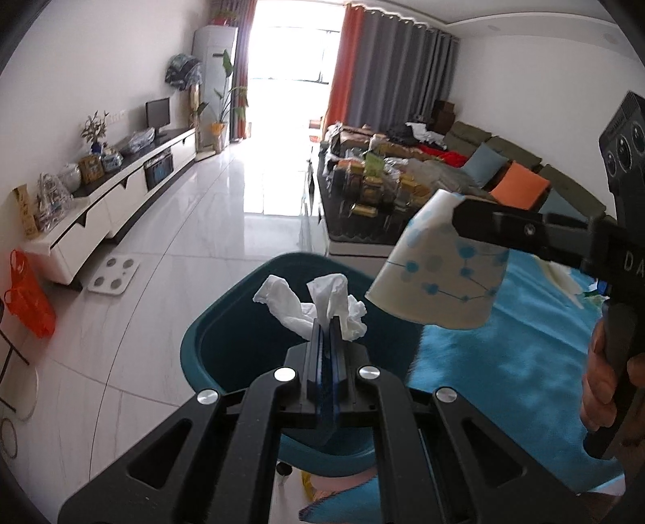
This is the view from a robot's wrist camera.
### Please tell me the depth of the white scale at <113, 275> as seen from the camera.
35.8 in

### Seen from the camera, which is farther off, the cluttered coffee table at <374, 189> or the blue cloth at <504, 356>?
The cluttered coffee table

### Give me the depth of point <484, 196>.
59.4 in

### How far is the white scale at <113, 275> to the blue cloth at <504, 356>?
54.8 in

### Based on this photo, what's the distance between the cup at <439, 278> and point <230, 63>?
122.1 in

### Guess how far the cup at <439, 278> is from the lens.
4.6 in

